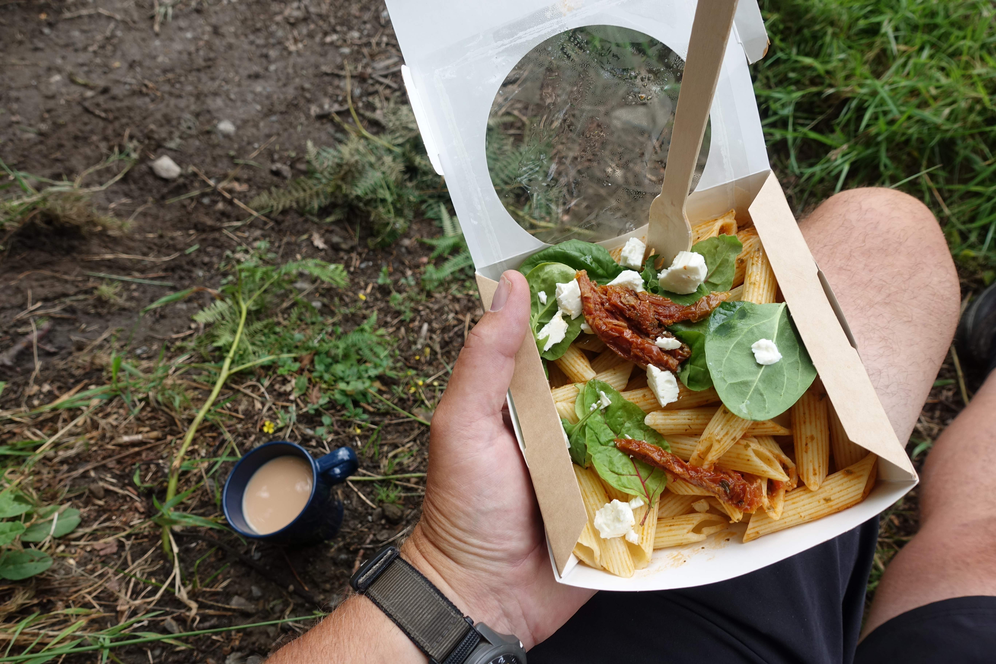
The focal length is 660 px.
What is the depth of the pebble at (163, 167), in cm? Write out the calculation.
Endpoints: (155, 158), (175, 178)
Actual size ~ 4.0 cm
Size in pixels = sqrt((175 - 155)**2 + (178 - 158)**2) = 28 px
Distance = focal length * actual size / size in pixels = 660 * 4.0 / 28 = 94.3 cm
